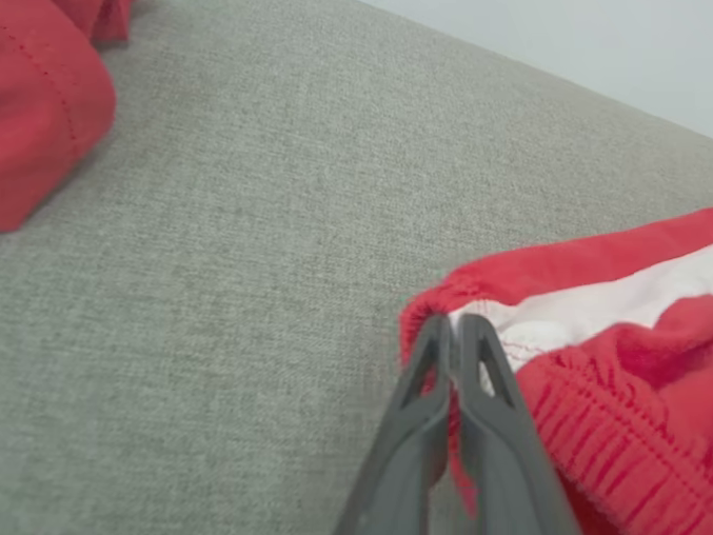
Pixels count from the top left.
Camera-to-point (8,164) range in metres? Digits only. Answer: 0.130
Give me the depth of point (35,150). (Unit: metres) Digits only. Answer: 0.134
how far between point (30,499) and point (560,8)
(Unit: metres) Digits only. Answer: 0.497
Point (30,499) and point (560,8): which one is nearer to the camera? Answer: point (30,499)
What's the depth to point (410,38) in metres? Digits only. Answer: 0.280
